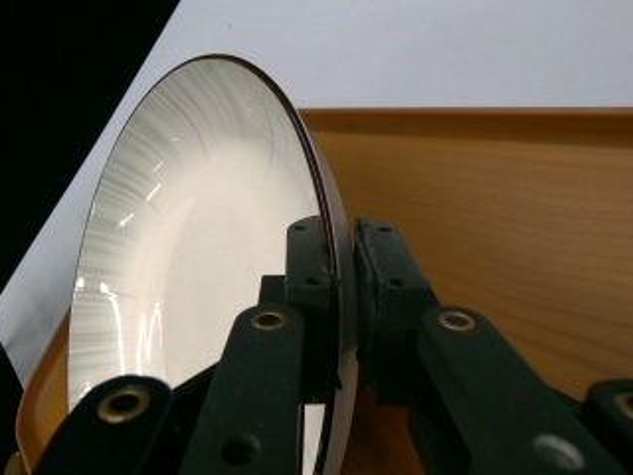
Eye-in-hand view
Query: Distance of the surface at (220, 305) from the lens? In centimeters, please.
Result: about 16.9 cm
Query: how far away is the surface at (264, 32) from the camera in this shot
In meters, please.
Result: about 0.344 m
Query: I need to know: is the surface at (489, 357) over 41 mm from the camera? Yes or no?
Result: yes
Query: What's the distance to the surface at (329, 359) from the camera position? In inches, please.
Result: about 3.0 in
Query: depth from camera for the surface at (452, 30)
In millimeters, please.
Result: about 221 mm
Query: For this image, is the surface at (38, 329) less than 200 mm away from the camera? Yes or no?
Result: no
